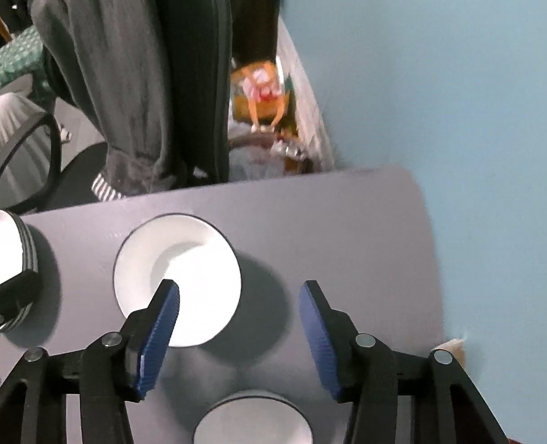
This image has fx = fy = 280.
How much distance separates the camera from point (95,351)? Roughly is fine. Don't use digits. Six centimetres
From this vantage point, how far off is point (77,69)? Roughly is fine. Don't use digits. Thirty-two centimetres
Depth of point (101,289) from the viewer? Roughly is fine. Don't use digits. Twenty-six centimetres
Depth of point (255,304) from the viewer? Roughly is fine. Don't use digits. Twenty-seven centimetres
